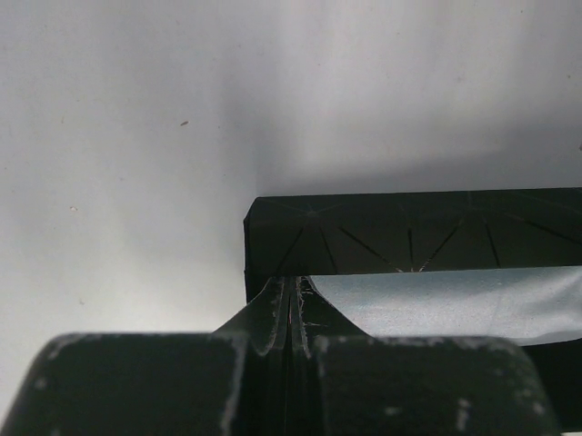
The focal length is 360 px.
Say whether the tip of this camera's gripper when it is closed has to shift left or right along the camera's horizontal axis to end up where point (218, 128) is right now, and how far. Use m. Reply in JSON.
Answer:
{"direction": "left", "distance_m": 0.026}

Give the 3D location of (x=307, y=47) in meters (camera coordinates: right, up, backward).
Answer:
(0.005, 0.060, -0.122)

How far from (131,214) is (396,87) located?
11.5 centimetres

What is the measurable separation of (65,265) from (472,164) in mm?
176

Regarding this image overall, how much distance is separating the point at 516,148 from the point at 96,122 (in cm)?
15.9

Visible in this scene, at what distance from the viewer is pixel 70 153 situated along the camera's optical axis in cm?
13.6

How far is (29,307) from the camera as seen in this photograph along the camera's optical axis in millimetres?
163

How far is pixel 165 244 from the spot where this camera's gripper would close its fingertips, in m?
0.053

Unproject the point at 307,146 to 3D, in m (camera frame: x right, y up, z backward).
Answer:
(0.005, 0.028, -0.135)

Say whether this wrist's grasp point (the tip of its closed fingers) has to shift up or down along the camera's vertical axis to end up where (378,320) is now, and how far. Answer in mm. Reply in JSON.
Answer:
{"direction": "down", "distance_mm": 28}

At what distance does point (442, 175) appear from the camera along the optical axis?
139 mm

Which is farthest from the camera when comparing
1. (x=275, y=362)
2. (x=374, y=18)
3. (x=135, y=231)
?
(x=135, y=231)

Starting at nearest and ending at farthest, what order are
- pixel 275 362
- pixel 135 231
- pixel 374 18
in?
1. pixel 275 362
2. pixel 374 18
3. pixel 135 231

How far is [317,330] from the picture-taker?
79 mm

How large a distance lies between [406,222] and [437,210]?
0.043ft

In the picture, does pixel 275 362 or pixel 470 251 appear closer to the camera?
pixel 275 362

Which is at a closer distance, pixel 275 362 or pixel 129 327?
pixel 275 362

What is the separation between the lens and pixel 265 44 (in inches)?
4.78

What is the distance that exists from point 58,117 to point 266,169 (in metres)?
0.079

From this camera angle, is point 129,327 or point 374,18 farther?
point 129,327

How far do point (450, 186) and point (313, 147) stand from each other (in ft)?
0.187

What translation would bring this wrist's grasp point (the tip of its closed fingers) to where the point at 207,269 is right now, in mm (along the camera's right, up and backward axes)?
(-36, -3, -6)

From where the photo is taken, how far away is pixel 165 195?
5.60 inches

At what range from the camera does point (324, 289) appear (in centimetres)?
15.4

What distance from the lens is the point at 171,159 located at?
0.448ft

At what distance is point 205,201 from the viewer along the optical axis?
0.143 meters

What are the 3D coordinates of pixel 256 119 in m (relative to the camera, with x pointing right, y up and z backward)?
(-0.014, 0.037, -0.131)
